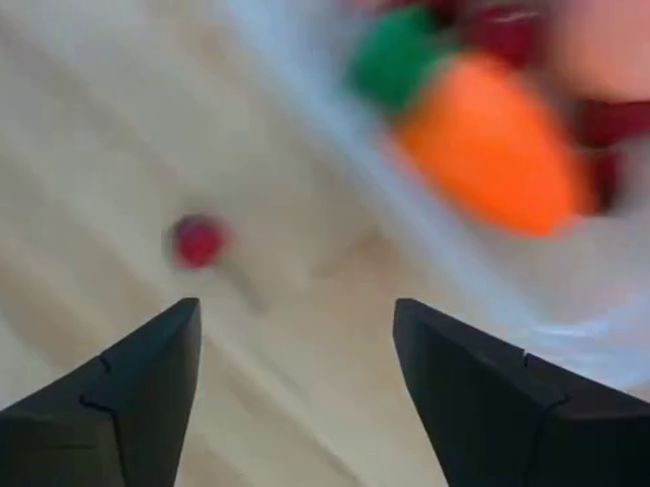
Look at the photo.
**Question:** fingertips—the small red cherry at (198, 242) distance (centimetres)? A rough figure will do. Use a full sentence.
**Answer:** From the fingertips, the distance to the small red cherry at (198, 242) comes to 9 cm.

